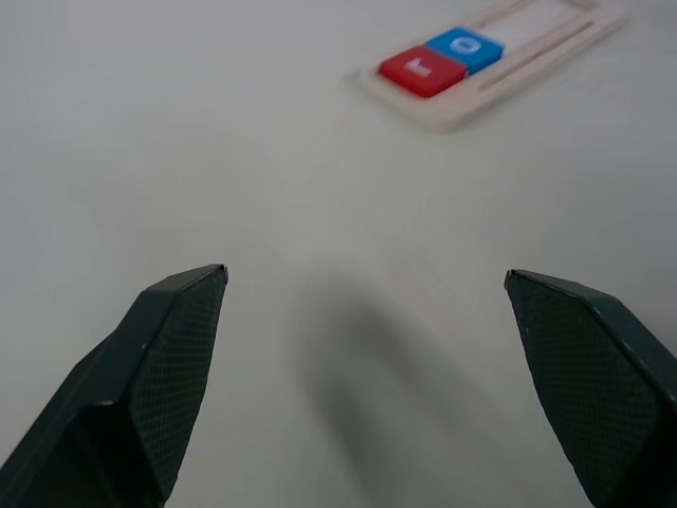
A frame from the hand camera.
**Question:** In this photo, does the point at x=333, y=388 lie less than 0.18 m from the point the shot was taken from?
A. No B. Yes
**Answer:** B

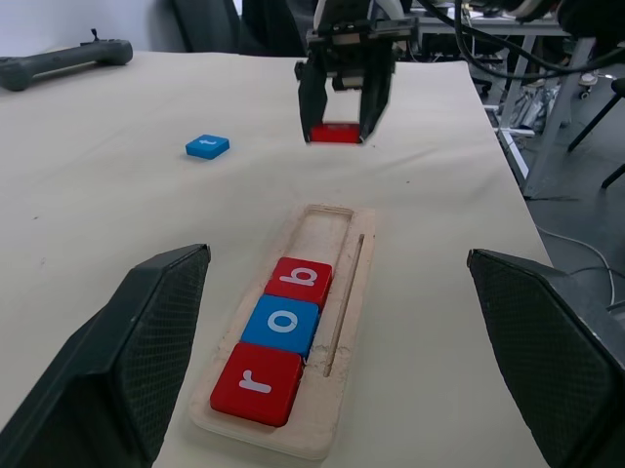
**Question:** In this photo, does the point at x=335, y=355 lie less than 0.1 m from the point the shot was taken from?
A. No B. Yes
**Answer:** A

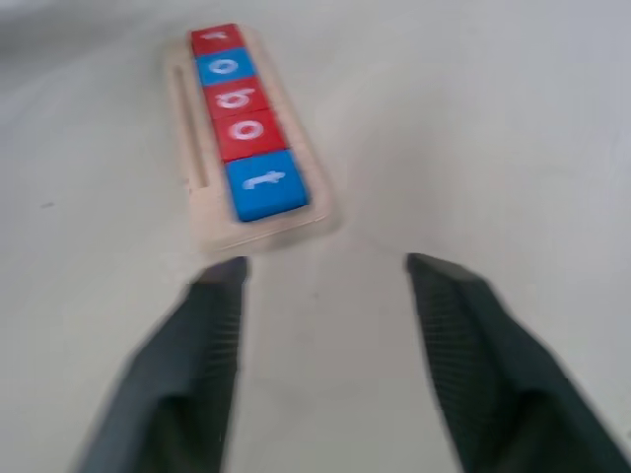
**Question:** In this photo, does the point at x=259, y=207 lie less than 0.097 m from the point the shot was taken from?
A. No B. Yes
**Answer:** A

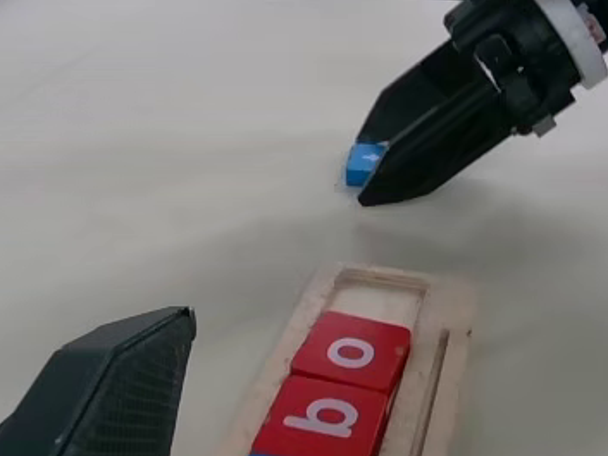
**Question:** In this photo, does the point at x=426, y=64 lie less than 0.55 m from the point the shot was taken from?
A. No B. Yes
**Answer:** B

